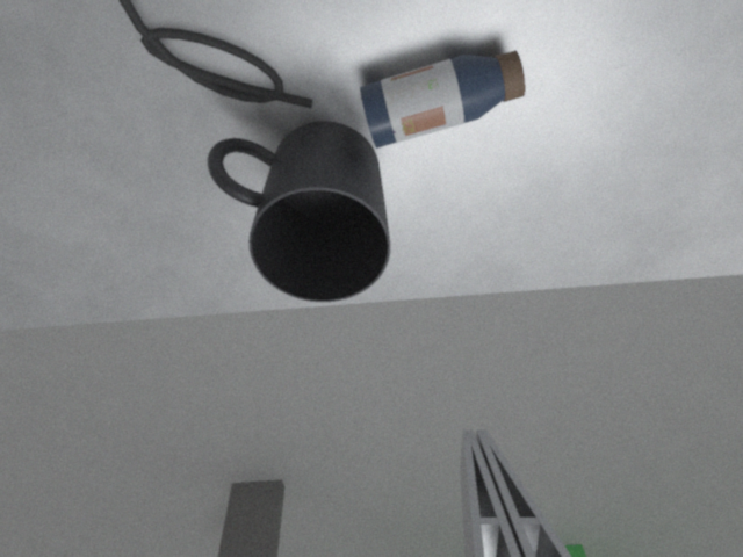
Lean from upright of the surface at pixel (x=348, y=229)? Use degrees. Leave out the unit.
1

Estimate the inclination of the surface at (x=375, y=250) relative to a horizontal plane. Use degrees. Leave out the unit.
89

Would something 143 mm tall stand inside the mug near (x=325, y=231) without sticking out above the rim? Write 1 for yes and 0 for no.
0

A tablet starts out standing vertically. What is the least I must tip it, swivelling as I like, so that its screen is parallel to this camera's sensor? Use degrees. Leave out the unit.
51

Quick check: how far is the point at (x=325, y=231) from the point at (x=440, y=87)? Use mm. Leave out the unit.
145

